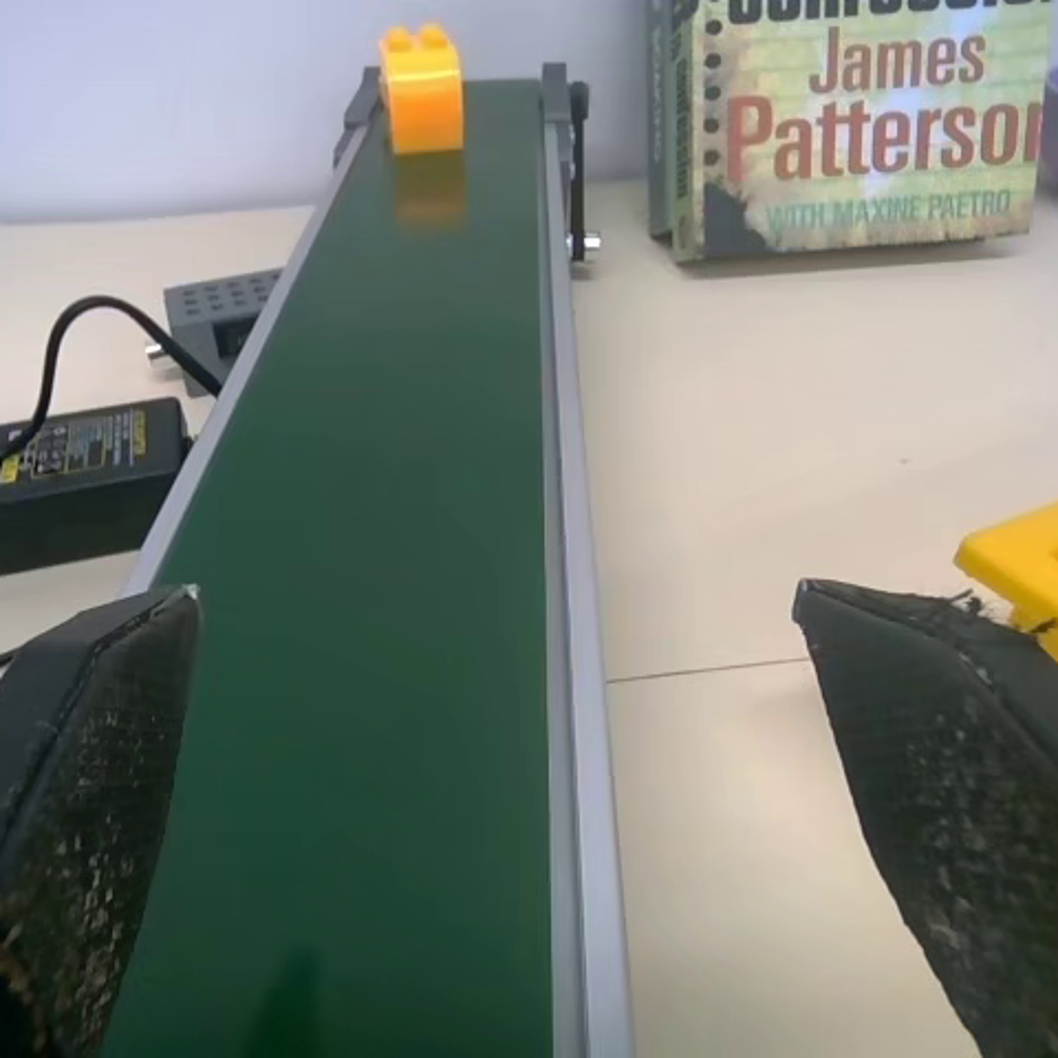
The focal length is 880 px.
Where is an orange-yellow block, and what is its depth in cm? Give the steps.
Position in the image: (422, 78)
Edge pixels: (382, 91), (461, 87)
Size in pixels = sqrt((461 - 382)**2 + (91 - 87)**2) = 79 px
Actual size ~ 3.4 cm
Distance = focal length * actual size / size in pixels = 880 * 3.4 / 79 = 37.9 cm
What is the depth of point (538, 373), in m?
0.229
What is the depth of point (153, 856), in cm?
8.3
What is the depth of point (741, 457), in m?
0.315
